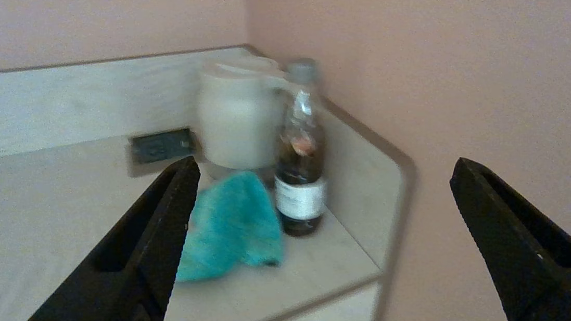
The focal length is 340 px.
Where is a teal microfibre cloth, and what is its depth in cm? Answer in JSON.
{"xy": [233, 234], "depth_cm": 40.8}
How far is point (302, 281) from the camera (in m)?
0.407
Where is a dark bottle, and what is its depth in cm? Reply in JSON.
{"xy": [301, 151], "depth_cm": 37.6}
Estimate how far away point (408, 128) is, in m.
0.341
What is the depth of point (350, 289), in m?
0.408
